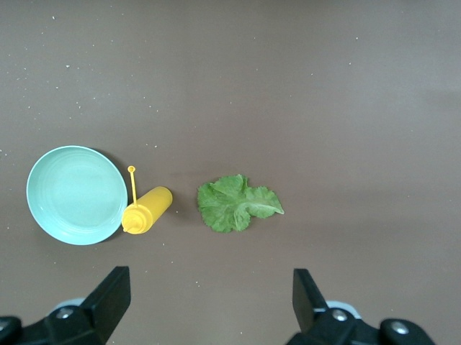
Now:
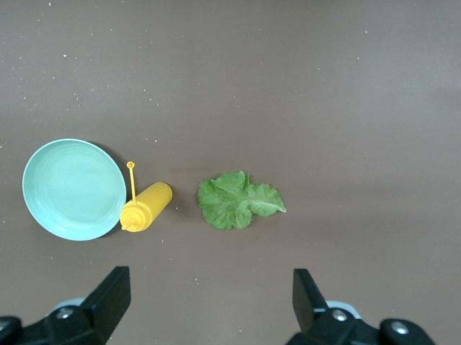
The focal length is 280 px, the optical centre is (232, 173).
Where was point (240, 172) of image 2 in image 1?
[238, 175]
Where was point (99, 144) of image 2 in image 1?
[100, 151]
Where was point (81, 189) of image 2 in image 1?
[84, 194]
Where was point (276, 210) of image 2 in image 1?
[274, 212]
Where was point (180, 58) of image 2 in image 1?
[178, 66]
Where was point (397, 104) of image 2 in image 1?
[389, 107]
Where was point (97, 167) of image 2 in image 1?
[99, 173]
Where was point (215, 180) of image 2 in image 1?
[213, 184]
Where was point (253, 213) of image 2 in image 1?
[251, 215]
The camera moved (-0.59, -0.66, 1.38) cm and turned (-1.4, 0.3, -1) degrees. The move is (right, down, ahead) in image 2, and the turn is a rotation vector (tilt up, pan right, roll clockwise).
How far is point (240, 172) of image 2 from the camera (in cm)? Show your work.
Match in image 1: (238, 175)
Lens distortion: small
Corrected for the turn = (238, 175) rotated by (1.4, -0.3, 1) degrees = (237, 168)
Disparity in y = 168 - 172 = -4 px, too small to triangulate
Depth by eye ≈ 52.7 cm
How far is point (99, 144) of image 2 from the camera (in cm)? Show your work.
Match in image 1: (100, 151)
Lens distortion: small
Corrected for the turn = (100, 151) rotated by (1.4, -0.3, 1) degrees = (98, 142)
Disparity in y = 142 - 144 = -2 px, too small to triangulate
Depth by eye ≈ 53.2 cm
